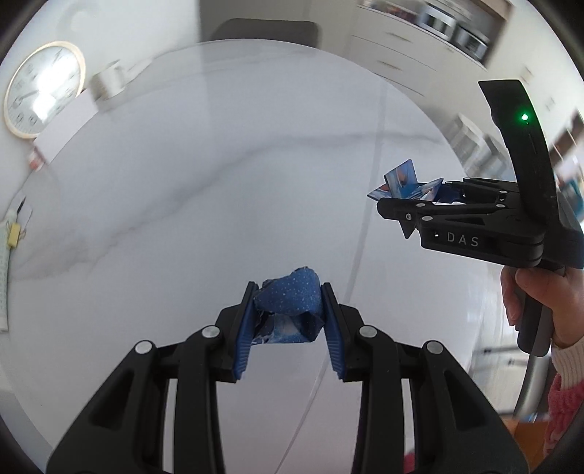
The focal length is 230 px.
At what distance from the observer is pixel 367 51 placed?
1.325 meters

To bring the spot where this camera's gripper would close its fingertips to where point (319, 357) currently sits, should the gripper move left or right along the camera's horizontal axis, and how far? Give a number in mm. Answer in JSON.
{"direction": "right", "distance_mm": 32}

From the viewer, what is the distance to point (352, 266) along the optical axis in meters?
0.246

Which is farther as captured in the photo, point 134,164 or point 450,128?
point 450,128

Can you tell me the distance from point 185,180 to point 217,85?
285 millimetres

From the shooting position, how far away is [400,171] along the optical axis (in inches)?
6.62

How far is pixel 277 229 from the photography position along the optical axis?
0.844 feet

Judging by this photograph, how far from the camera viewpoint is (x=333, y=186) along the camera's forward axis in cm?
29.3

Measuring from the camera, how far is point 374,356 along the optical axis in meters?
0.062

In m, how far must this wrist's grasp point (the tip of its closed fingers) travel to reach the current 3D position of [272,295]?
0.035

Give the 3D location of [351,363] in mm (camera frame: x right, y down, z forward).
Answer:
(21, 42, 64)

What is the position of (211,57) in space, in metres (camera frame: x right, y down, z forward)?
(-0.231, -0.546, 0.488)

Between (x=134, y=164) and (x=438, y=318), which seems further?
(x=134, y=164)

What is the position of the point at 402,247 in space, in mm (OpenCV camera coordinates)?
(147, 13, 264)

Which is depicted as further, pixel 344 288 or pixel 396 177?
pixel 344 288

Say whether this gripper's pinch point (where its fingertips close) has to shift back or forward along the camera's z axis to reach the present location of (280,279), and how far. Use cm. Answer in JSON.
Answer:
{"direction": "back", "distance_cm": 2.7}

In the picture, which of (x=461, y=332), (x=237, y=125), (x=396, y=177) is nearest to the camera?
(x=396, y=177)

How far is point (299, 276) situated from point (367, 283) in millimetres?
162

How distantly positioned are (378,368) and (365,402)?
13mm

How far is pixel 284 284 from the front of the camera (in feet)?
0.331

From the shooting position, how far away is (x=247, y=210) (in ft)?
0.867

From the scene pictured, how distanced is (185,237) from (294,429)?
0.242m

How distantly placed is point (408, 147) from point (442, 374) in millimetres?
419

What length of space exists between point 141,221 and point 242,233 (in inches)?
5.42

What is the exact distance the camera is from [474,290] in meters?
0.246

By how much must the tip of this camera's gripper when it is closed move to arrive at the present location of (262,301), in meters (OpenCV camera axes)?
(-0.011, -0.006, -0.033)

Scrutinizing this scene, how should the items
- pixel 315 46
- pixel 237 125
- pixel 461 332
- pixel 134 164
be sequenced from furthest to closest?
pixel 315 46 > pixel 237 125 > pixel 134 164 > pixel 461 332
